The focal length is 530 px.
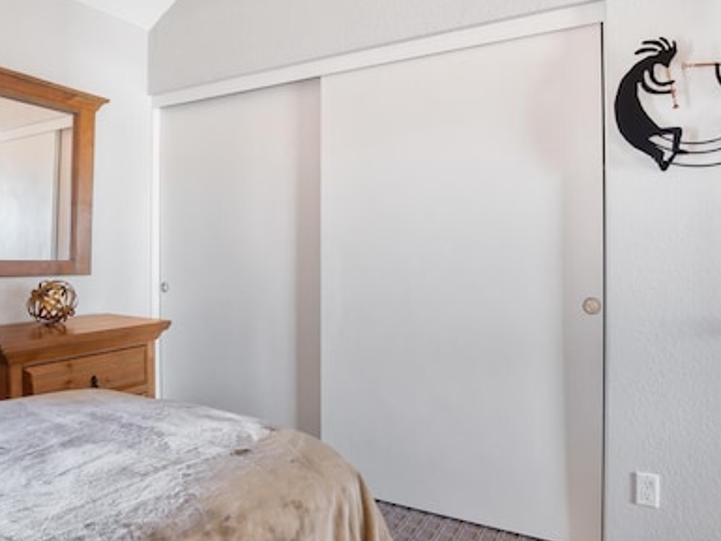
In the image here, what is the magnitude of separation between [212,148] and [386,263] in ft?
3.99

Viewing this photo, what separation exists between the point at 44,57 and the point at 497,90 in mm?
2105

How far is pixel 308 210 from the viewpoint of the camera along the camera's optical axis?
254 centimetres

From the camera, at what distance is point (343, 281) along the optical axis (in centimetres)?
239

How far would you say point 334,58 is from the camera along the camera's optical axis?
2368 mm

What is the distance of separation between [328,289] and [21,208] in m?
1.44

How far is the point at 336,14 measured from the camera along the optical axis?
2.35 m

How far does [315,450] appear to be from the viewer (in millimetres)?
1054

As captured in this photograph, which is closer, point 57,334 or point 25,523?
point 25,523

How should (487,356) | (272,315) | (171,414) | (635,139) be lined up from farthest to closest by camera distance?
(272,315) → (487,356) → (635,139) → (171,414)

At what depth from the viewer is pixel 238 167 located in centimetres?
272

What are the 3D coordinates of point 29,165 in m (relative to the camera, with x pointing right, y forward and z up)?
(-1.52, 2.37, 0.48)

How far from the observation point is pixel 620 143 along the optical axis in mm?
1813

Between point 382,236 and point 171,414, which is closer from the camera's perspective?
point 171,414

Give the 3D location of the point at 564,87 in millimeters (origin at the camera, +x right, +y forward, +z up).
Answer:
(750, 1935, 679)

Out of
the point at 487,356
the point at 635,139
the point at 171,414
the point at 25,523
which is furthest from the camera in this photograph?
the point at 487,356

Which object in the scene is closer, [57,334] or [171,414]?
[171,414]

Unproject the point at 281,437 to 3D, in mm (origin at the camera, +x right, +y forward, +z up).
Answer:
(-163, 1091, -341)

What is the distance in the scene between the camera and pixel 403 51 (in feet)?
7.27

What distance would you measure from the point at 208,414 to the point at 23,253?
174 cm

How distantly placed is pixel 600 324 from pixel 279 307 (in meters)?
1.45

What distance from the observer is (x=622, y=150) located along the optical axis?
1.81 metres

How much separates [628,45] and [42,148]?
2497 mm
